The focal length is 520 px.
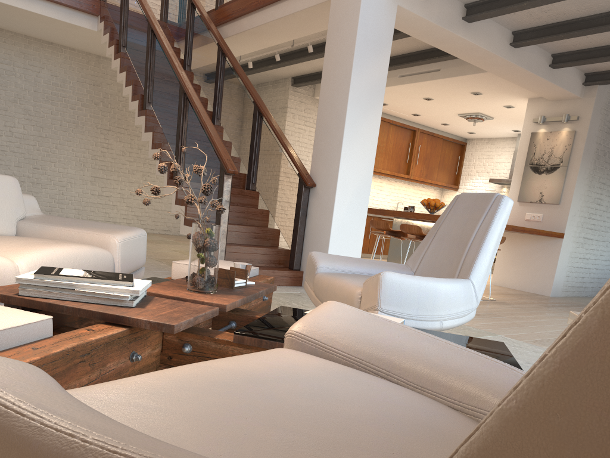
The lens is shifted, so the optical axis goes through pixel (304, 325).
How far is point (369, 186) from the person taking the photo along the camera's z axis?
5193 mm

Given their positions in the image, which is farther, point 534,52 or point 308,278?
point 534,52

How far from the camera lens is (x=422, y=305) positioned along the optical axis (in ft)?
8.32

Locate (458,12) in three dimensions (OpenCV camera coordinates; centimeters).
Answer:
(158, -323, 535)

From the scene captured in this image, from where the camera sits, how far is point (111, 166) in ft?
30.2

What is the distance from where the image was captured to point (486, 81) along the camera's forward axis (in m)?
7.17

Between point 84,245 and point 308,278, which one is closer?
point 84,245

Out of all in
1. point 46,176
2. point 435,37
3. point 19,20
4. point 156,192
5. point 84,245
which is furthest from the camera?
point 46,176

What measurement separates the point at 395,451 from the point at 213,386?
1.11 feet

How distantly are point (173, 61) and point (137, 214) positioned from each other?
466cm

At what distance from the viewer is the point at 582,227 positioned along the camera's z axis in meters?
7.68

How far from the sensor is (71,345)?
1333mm

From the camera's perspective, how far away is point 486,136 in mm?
11207

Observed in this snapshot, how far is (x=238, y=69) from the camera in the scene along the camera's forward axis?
6105 millimetres

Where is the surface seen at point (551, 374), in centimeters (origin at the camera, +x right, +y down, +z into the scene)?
(18, 4, 38)

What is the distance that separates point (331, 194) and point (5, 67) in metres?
6.25

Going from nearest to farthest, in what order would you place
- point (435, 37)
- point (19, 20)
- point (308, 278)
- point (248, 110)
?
point (308, 278) → point (435, 37) → point (248, 110) → point (19, 20)

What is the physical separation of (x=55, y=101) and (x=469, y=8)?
652 cm

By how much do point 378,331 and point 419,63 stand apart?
6.95 m

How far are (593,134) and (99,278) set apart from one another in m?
7.63

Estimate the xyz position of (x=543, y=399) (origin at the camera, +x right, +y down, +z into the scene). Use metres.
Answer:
(0.17, 0.05, 0.38)

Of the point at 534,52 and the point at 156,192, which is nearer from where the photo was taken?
the point at 156,192

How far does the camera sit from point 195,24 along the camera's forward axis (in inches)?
275
